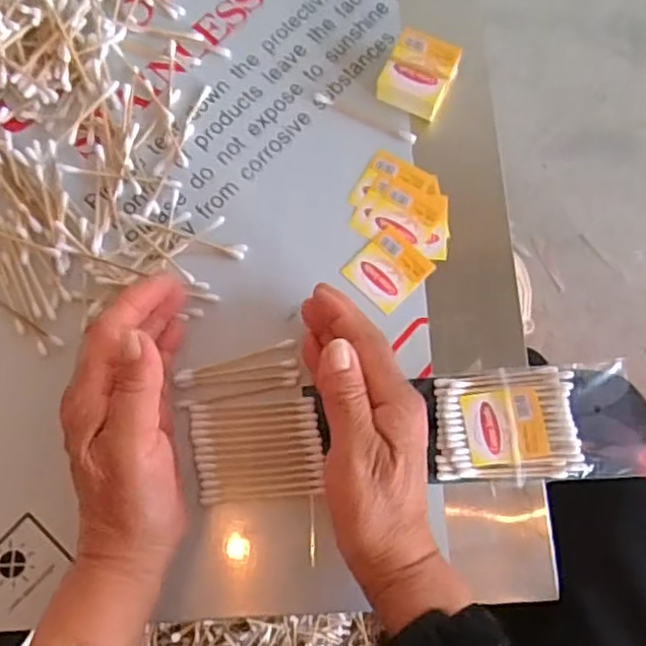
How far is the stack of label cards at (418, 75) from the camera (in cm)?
42.4
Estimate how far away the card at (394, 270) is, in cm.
40.3
